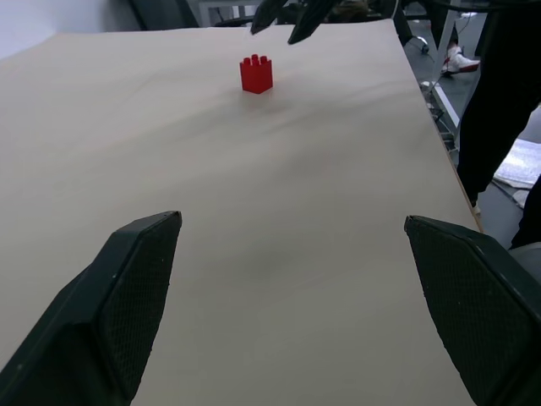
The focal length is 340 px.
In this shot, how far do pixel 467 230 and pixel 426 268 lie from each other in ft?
0.052

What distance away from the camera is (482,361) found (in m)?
0.067

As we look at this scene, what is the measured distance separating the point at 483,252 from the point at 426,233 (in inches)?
0.82

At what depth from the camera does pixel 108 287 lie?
60mm

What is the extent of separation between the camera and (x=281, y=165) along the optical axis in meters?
0.314

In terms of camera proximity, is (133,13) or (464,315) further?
(133,13)

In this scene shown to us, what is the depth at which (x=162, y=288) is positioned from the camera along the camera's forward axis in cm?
8.4

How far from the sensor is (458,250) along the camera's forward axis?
75mm

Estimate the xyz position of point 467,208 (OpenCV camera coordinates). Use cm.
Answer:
(14.9, 0.3, 24.9)

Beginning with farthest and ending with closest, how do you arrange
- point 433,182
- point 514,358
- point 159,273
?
1. point 433,182
2. point 159,273
3. point 514,358

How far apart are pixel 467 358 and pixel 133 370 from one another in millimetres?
71

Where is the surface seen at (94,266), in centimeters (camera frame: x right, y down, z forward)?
(-3.5, 1.2, 6.5)

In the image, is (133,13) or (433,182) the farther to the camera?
(133,13)

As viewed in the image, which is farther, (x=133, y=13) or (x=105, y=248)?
(x=133, y=13)

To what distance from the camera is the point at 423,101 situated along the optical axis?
39.0cm

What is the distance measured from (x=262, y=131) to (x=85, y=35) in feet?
2.571

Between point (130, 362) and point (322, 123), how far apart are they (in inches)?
13.38

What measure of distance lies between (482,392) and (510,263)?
27mm

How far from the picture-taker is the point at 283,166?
31.2cm

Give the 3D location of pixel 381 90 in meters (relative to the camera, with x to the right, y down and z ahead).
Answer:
(0.141, -0.144, 0.423)

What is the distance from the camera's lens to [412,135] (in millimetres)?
335

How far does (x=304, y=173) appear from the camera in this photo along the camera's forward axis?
0.300 meters

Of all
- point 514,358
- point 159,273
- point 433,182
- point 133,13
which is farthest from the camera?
point 133,13
